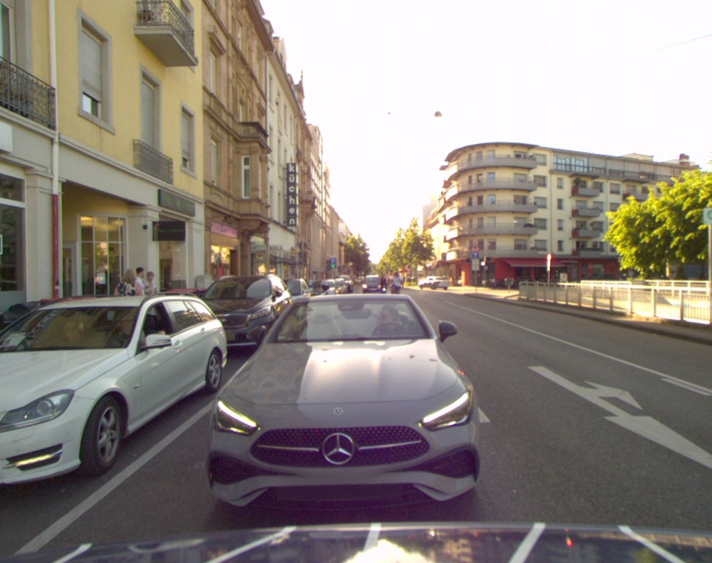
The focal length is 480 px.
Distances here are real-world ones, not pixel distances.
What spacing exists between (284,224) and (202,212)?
16593 millimetres

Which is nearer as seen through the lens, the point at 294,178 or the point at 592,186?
the point at 294,178

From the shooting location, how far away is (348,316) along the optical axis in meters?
4.77

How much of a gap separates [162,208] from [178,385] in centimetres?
1120

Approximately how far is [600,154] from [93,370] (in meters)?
73.7

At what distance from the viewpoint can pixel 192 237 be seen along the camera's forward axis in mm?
18268

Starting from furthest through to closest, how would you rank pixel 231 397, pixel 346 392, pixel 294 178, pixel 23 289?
1. pixel 294 178
2. pixel 23 289
3. pixel 231 397
4. pixel 346 392

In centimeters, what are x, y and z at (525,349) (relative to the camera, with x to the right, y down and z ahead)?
(376, 150, 1048)

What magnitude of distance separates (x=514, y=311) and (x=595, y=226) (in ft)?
173

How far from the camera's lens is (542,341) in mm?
11954

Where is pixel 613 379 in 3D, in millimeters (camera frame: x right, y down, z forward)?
(4055, 1532, 7408)

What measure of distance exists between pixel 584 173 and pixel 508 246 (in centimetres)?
1594

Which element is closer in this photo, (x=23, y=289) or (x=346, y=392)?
(x=346, y=392)

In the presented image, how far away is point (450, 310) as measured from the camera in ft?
72.9

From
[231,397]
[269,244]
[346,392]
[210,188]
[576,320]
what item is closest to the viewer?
[346,392]

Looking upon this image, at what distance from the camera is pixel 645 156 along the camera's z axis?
75.1 m

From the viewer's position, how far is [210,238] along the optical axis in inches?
786

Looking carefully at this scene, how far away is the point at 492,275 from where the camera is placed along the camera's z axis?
6471cm

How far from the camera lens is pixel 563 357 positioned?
9.42 meters

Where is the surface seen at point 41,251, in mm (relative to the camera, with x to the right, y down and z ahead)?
(-6357, -609, 10113)

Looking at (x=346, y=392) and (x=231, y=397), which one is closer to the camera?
(x=346, y=392)

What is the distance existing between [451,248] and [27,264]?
68212 millimetres

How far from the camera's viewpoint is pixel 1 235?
1149 centimetres
